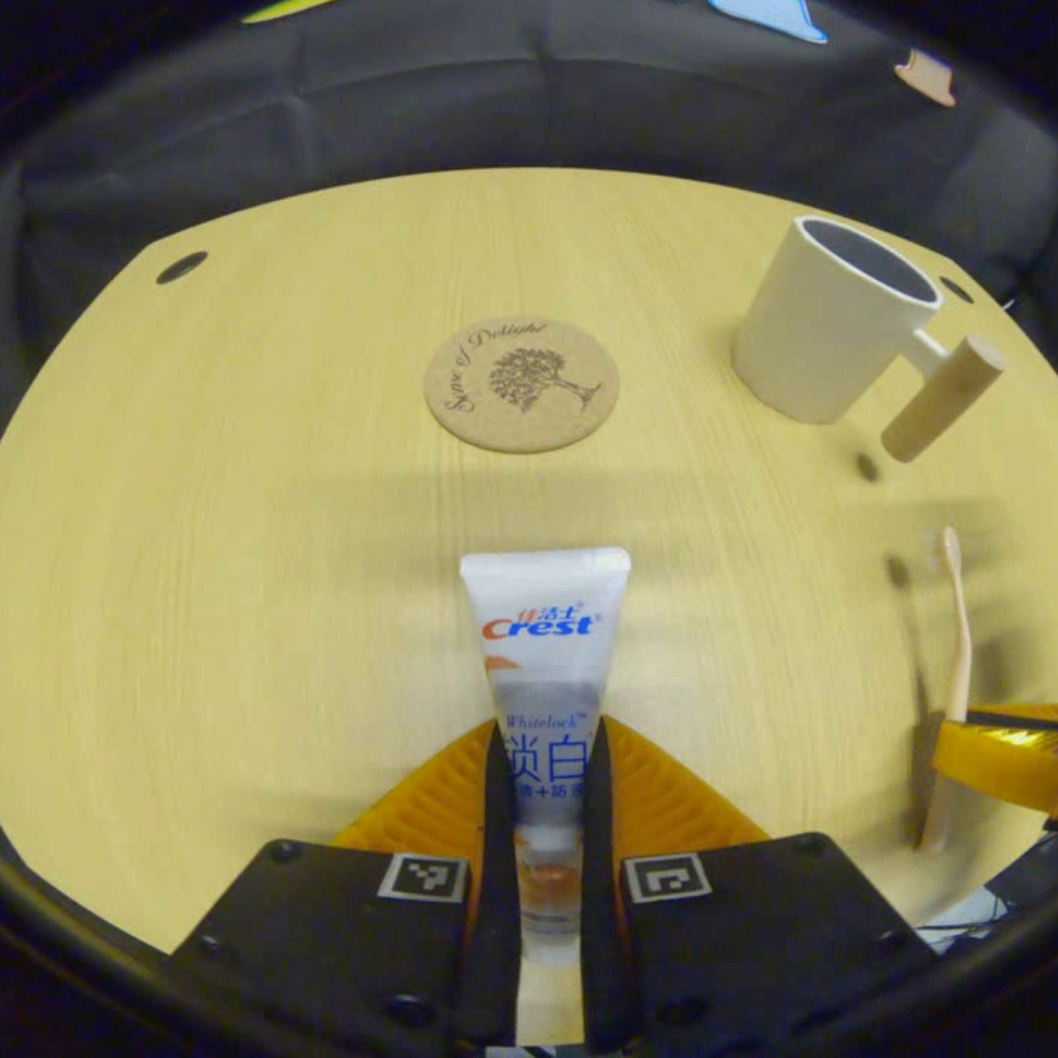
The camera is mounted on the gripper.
width check, the round cork coaster at pixel [520, 378] vs 1.7 inches: is it wider
Answer yes or no.
yes

How far away from the viewer does the white toothpaste tube at pixel [545, 594] sit in inches?
around 4.6 inches

From where this photo was taken, how far away is the toothbrush at pixel [948, 534] in inches?
around 6.6 inches

